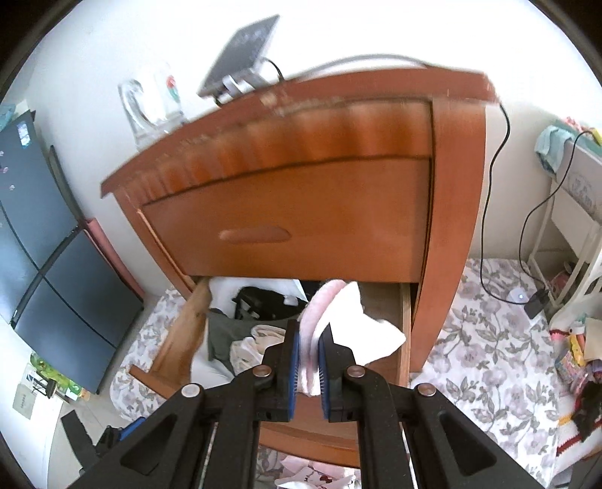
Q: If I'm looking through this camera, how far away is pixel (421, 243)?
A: 21 centimetres.
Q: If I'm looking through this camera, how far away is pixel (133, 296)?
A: 137 centimetres.
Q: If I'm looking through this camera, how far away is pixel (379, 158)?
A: 16 centimetres.
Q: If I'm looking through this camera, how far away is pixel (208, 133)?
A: 15 centimetres.
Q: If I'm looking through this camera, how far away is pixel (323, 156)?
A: 18 centimetres.
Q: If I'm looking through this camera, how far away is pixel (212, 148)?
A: 19 centimetres.
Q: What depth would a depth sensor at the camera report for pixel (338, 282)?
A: 13 centimetres.
